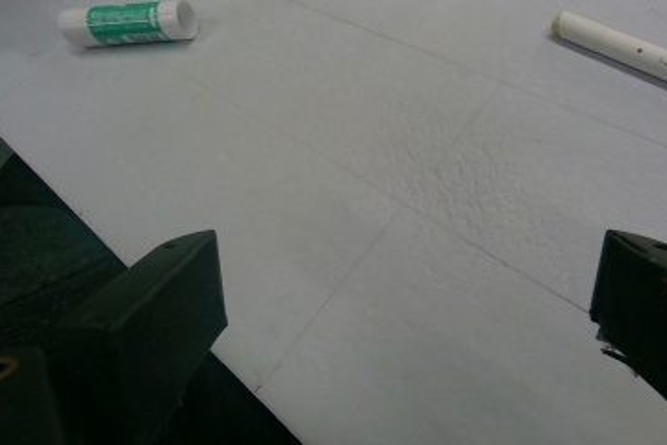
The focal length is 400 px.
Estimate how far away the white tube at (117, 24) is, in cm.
29.3
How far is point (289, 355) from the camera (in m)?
0.177
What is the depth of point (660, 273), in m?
0.076
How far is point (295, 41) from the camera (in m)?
0.268
